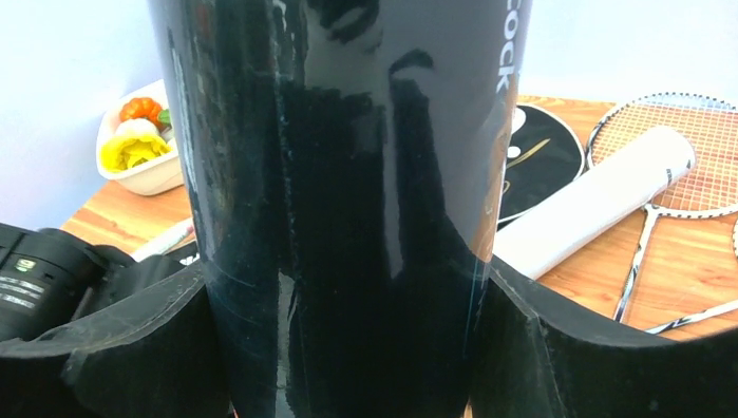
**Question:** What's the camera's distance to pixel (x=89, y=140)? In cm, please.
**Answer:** 84.0cm

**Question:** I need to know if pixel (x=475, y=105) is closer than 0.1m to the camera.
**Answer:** Yep

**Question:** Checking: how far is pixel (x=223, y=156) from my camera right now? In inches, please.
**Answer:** 2.6in

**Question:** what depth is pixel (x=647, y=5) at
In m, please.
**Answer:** 0.589m

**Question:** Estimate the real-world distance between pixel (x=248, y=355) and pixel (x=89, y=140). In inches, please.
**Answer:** 36.4in

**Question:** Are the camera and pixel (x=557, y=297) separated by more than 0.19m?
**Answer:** Nope

